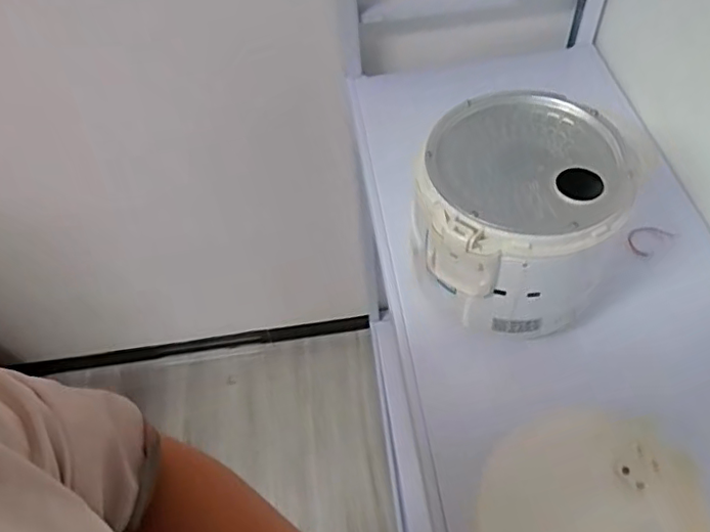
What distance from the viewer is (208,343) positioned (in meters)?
1.804

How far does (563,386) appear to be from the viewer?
643 mm

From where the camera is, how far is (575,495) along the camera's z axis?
521 millimetres

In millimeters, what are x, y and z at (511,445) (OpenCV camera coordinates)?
(146, 169, 557)

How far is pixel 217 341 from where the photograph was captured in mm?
1791

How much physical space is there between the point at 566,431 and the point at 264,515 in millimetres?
291

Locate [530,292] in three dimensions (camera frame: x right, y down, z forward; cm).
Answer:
(16.4, 2.4, 55.4)

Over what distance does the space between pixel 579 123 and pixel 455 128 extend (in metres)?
0.120

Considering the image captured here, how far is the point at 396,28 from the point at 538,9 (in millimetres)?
222

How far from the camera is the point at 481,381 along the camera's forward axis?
0.673 meters

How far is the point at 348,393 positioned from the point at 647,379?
1128 millimetres

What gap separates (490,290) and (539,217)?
0.083 m

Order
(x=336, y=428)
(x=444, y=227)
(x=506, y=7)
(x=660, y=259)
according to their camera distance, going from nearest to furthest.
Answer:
1. (x=444, y=227)
2. (x=660, y=259)
3. (x=506, y=7)
4. (x=336, y=428)

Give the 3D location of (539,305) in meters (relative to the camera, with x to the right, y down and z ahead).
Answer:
(0.178, 0.038, 0.573)

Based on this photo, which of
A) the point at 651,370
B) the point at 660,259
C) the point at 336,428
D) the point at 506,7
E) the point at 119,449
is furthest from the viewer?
the point at 336,428

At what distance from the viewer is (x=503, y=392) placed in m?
0.665

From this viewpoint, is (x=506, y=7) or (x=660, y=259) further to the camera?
(x=506, y=7)

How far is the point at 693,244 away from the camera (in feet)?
2.264

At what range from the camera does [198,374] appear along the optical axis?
1.745 metres

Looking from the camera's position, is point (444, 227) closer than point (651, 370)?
Yes

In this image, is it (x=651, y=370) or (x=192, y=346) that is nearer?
(x=651, y=370)

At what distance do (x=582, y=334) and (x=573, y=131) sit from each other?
0.220 meters

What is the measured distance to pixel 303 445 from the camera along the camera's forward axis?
1713 millimetres
